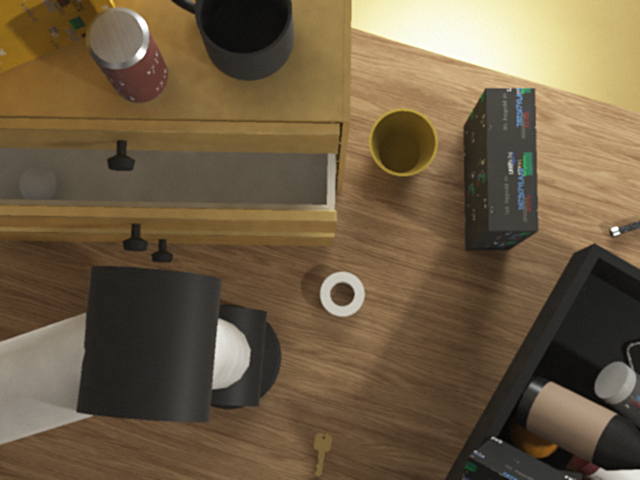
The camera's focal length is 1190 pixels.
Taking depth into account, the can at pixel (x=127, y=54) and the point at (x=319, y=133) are 0.7 ft apart.
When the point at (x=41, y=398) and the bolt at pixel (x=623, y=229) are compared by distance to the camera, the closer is the point at (x=41, y=398).
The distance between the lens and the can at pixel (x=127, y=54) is 3.2 ft.
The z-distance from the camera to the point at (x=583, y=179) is 5.1 ft.
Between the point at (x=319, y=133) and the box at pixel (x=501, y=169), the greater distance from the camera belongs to the box at pixel (x=501, y=169).
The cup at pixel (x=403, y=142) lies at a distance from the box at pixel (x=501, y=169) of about 0.8 ft.
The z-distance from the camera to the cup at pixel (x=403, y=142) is 5.1 ft.
